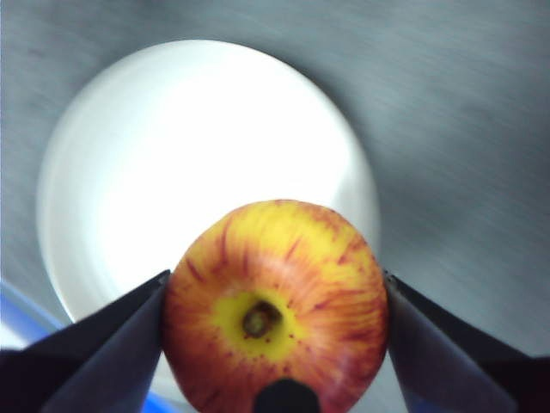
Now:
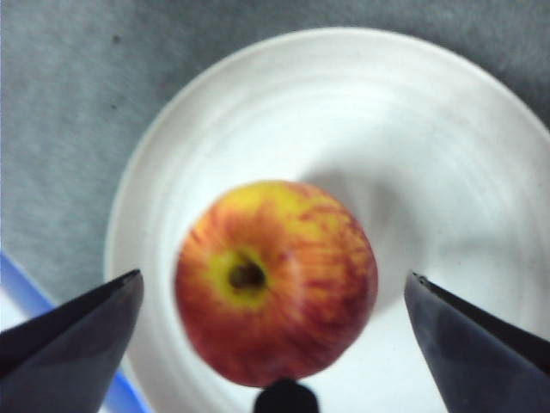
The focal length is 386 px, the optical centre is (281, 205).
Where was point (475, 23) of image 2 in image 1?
[295, 42]
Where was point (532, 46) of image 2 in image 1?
[329, 55]
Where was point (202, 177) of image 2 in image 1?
[116, 157]
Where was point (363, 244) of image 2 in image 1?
moved
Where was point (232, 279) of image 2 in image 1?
moved
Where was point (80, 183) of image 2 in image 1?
[13, 171]
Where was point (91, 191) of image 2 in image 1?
[23, 177]
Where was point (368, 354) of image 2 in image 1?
hidden
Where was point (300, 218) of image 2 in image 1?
moved
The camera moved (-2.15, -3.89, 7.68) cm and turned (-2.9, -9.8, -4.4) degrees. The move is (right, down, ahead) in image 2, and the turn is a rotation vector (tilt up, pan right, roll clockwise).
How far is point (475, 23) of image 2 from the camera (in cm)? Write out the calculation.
Same point in image 1: (295, 42)
Lens distortion: small
Without the rotation = (295, 42) rotated by (2.9, 9.8, 4.4) degrees = (377, 18)
Parallax in x = 377 - 475 = -98 px
Pixels from centre = 377 - 281 = 96 px
Depth = (focal length * move right - pixels from centre * move ahead) / parallax = (386 * (-2.15) - 96 * 7.68) / (-98) = (-829.9 - 737.28) / (-98) = -1567.18 / (-98) = 16.0 cm
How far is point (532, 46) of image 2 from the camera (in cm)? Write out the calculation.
Same point in image 1: (329, 55)
Lens distortion: small
Without the rotation = (329, 55) rotated by (2.9, 9.8, 4.4) degrees = (413, 32)
Parallax in x = 413 - 532 = -119 px
Pixels from centre = 413 - 281 = 132 px
Depth = (focal length * move right - pixels from centre * move ahead) / parallax = (386 * (-2.15) - 132 * 7.68) / (-119) = (-829.9 - 1013.76) / (-119) = -1843.66 / (-119) = 15.5 cm
